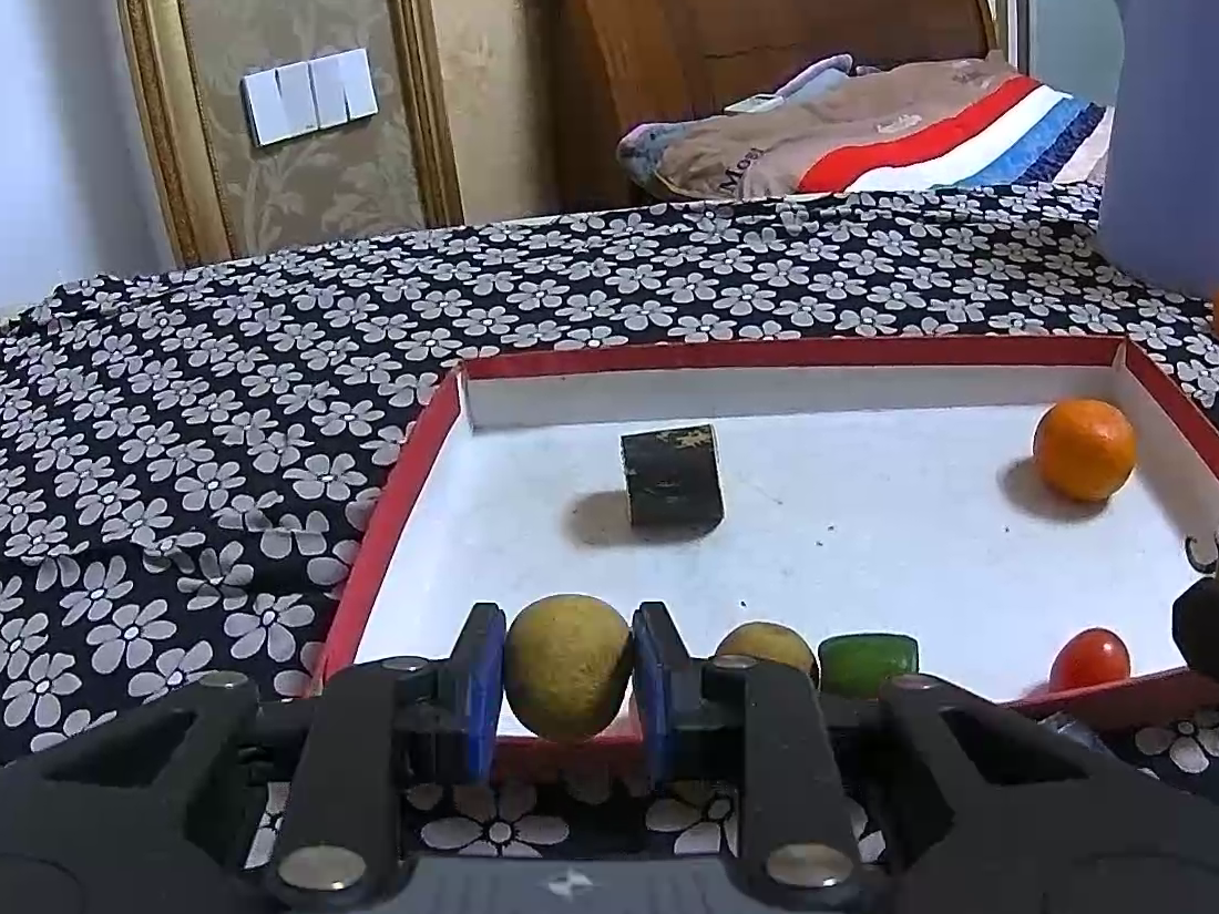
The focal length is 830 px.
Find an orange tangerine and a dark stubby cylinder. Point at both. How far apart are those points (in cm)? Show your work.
Orange tangerine: pixel (1085, 448), depth ≈ 27.3 cm
Dark stubby cylinder: pixel (671, 481), depth ≈ 29.0 cm
Difference in the image plane ≈ 16.2 cm
Depth difference = 29.0 − 27.3 = 1.7 cm
Straight-line distance = √(difference in the image plane² + depth difference²) = √(16.2² + 1.7²) = 16.3 cm
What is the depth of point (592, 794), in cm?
21.6
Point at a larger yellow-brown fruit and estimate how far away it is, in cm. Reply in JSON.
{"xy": [569, 667], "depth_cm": 13.4}
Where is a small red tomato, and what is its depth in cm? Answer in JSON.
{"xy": [1091, 660], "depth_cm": 19.6}
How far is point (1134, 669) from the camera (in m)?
0.215
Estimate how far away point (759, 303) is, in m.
0.478
